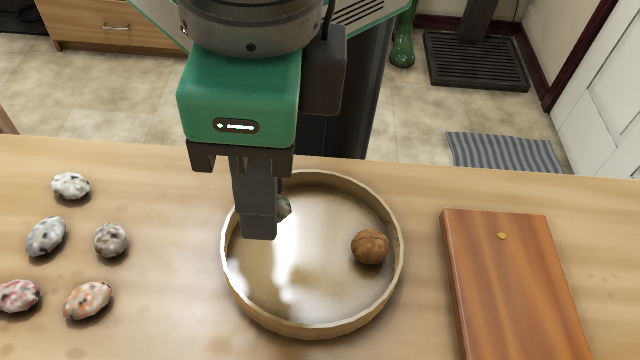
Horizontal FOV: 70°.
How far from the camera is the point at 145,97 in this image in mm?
1773

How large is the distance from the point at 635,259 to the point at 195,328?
402 mm

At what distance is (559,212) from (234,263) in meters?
0.322

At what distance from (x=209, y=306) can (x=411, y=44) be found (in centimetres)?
184.7

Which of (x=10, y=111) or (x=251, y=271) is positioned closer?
(x=251, y=271)

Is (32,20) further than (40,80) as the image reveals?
Yes

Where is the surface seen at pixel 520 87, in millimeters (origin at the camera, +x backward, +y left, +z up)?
(-1919, -846, 390)

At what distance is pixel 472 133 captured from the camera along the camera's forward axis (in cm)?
174.9

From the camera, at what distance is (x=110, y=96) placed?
5.788 ft

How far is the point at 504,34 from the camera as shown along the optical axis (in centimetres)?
217.7

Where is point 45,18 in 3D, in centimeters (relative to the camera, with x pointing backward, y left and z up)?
(-177.0, 106.9, 62.9)

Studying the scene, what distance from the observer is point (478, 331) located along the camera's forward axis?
1.159 feet

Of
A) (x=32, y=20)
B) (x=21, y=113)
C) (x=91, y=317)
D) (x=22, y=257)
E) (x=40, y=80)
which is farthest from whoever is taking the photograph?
(x=32, y=20)

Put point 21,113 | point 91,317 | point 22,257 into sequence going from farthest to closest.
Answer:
point 21,113 > point 22,257 > point 91,317

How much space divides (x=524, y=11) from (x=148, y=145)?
2.134 m

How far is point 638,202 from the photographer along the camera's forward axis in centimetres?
47.0

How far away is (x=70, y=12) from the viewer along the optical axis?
1.746 metres

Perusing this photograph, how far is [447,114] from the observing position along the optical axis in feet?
5.982

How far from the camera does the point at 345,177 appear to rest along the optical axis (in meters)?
0.433

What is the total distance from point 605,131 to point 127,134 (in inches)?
64.50

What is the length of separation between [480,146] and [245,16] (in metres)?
1.665

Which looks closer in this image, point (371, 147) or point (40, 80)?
point (371, 147)

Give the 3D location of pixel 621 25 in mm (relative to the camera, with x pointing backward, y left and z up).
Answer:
(-1445, -959, 491)
